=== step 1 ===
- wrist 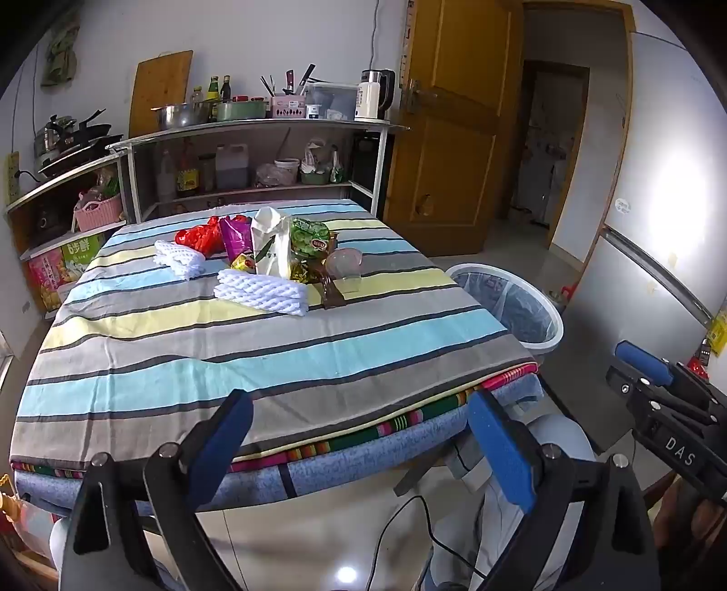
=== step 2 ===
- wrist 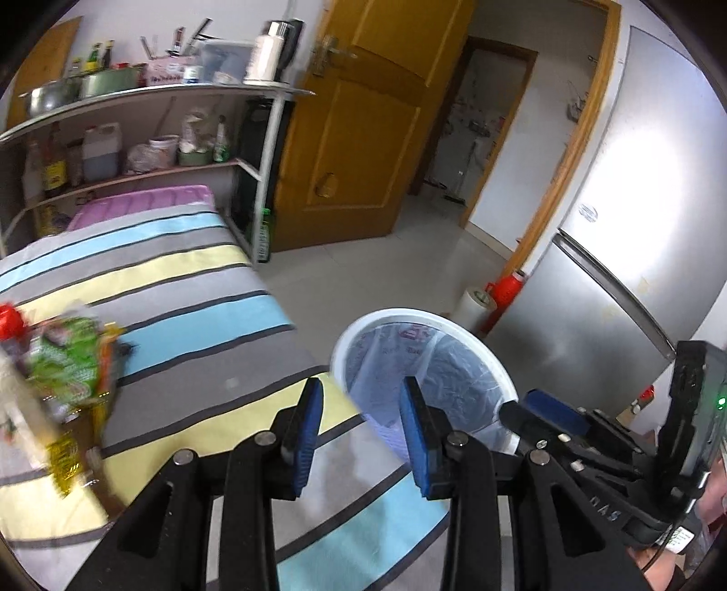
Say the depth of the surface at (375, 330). 13.9 in
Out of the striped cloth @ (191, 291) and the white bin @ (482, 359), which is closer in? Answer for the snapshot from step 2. the striped cloth
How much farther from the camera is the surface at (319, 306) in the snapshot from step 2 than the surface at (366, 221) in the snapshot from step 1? 20.1 in
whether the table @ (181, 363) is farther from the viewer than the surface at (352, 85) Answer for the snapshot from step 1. no
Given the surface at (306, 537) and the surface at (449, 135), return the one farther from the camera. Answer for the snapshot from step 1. the surface at (449, 135)
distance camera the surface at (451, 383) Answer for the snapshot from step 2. 16.0 in
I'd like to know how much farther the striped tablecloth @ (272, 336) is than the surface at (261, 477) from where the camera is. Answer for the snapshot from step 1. 4.0 in
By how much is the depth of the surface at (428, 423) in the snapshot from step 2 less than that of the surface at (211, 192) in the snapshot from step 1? 39.1 in
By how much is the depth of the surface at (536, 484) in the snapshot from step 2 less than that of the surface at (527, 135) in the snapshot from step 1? 88.8 in
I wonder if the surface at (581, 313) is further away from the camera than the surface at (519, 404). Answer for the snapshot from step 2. yes
